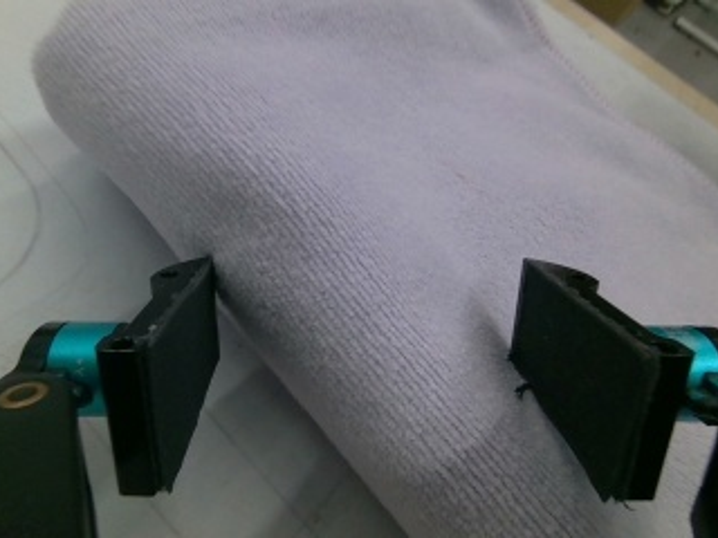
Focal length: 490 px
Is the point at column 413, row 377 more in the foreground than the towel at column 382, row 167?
Yes

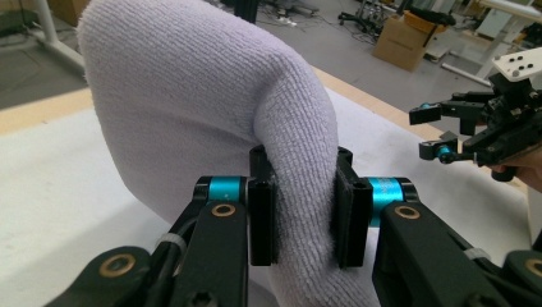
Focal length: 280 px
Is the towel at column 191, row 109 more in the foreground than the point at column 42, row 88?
Yes

